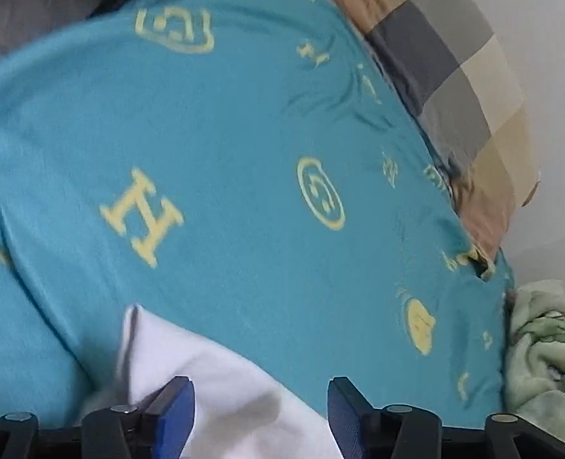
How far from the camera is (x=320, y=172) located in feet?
1.605

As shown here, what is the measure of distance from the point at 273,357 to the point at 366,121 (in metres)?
0.422

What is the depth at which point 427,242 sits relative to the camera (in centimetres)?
69.1

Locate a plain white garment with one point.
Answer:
(258,442)

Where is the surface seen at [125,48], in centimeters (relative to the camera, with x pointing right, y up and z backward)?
(-12.1, 14.5, -34.7)

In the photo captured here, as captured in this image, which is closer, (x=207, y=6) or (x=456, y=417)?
(x=207, y=6)

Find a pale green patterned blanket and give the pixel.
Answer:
(560, 366)

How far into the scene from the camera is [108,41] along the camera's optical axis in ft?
1.127

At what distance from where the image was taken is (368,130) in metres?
0.644

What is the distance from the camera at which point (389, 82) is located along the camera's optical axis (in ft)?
2.777

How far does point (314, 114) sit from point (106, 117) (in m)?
0.284

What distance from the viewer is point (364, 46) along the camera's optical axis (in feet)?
2.627

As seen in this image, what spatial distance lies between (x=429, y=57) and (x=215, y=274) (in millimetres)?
730

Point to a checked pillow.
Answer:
(445,63)

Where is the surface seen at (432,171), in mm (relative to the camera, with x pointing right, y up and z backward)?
(270, 108, -839)

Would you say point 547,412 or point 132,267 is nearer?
point 132,267

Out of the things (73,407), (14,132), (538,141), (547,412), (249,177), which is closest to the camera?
(73,407)

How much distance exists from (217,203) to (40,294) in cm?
15.9

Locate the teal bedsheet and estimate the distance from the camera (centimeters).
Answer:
(193,134), 34.8 centimeters

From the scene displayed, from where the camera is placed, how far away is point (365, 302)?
0.468 metres

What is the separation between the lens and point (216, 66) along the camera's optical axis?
1.354ft
